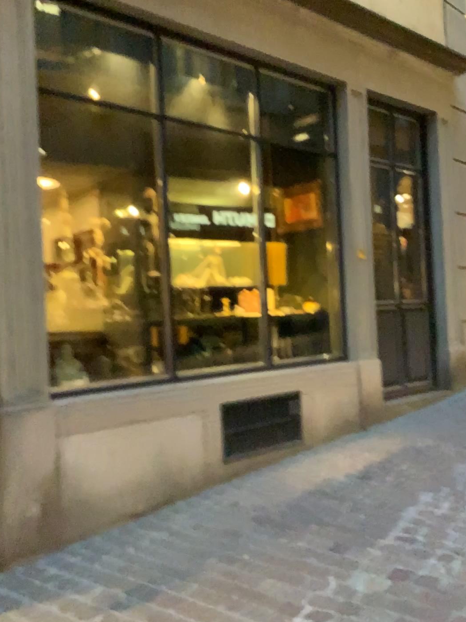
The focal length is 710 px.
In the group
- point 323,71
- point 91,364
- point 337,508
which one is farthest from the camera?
point 323,71

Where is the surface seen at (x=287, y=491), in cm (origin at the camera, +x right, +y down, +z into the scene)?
(29, 97, 387)

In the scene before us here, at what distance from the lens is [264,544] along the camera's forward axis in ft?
10.3

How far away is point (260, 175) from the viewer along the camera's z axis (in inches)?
178

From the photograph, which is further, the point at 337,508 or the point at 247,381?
the point at 247,381

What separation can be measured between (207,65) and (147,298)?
4.89 ft

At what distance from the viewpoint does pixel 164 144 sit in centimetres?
398

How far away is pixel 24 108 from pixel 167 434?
178 centimetres

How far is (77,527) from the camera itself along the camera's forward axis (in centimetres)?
335

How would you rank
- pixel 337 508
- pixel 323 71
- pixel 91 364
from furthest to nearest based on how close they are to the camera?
pixel 323 71 → pixel 91 364 → pixel 337 508

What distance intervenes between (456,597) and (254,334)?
232 cm

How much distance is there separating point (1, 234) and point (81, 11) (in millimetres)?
1293

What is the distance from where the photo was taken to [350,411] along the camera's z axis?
16.1 ft

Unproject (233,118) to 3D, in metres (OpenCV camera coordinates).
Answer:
(0.01, -1.19, 4.39)

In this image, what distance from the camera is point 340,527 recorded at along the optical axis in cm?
329

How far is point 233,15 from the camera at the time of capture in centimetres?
424

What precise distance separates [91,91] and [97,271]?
1.06 metres

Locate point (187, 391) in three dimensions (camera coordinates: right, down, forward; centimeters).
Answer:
(-25, 44, 390)

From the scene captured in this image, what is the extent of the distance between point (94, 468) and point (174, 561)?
642mm

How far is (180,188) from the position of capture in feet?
13.3

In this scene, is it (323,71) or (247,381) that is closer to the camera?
(247,381)

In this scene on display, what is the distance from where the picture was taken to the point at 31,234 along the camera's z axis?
3.24 metres
